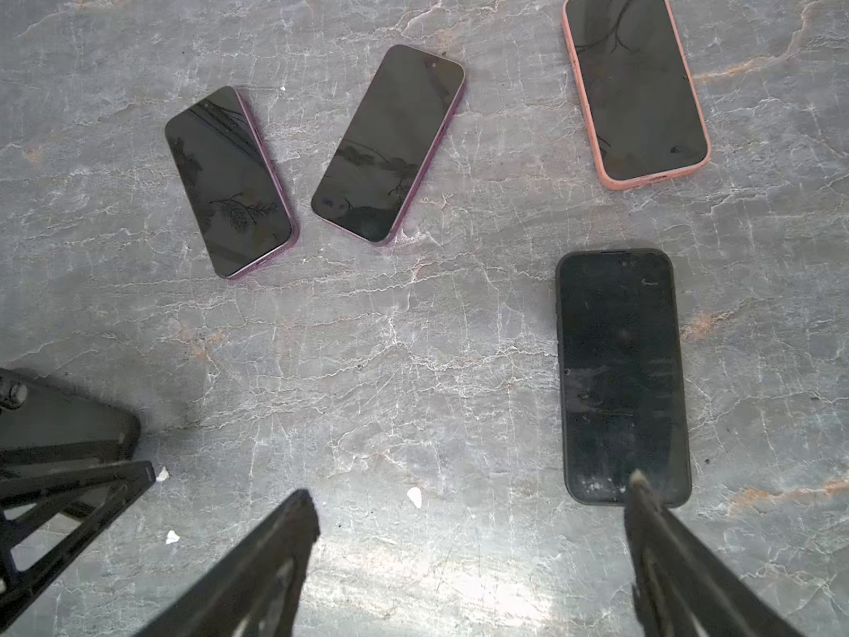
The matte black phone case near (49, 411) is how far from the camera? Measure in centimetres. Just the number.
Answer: 28.2
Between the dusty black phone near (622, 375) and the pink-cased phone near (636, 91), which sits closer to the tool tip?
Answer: dusty black phone
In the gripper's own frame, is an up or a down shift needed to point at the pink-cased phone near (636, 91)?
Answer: up
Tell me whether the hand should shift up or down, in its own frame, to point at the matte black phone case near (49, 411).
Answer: down
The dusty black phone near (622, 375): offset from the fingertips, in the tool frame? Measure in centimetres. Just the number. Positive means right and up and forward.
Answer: [10.0, -5.2, 12.3]
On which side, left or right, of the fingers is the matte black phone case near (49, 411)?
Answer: left
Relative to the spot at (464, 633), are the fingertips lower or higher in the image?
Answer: higher
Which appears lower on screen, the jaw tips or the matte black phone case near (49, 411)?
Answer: the jaw tips
